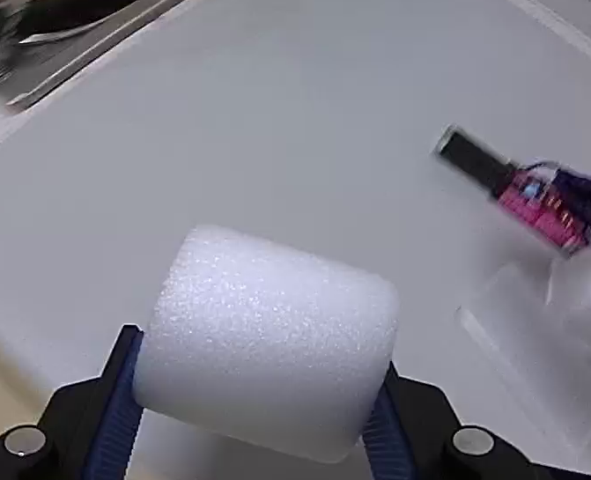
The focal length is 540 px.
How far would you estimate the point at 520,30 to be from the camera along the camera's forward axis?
17.64 inches

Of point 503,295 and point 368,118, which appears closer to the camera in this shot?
point 503,295

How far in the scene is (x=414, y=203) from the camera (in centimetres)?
30.6

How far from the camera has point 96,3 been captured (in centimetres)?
32.4

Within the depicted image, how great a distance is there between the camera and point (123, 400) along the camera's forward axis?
9.0 centimetres

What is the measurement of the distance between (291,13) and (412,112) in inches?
4.46

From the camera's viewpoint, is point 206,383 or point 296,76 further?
point 296,76

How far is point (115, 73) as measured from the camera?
0.295m

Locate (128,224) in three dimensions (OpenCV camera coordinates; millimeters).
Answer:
(-80, -7, 251)

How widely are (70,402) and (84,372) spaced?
141 millimetres

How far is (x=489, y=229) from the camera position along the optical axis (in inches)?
12.31

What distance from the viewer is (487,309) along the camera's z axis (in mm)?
282

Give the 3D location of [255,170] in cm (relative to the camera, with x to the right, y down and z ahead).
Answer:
(-2.1, -3.7, 28.7)

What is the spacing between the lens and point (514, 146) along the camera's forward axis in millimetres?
358

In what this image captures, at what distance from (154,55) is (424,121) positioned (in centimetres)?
17.8

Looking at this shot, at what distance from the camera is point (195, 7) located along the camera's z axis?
0.343 metres

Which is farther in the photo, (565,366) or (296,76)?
(296,76)

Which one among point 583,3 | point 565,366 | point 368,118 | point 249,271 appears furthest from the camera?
point 583,3

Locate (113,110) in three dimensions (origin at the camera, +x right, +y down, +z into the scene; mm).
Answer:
(-100, -71, 282)

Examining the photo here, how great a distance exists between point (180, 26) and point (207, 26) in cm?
1.8

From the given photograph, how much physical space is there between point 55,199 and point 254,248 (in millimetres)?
177

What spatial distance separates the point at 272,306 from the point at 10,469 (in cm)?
5.4

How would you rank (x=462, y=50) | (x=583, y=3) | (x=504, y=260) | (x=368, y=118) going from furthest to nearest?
(x=583, y=3)
(x=462, y=50)
(x=368, y=118)
(x=504, y=260)
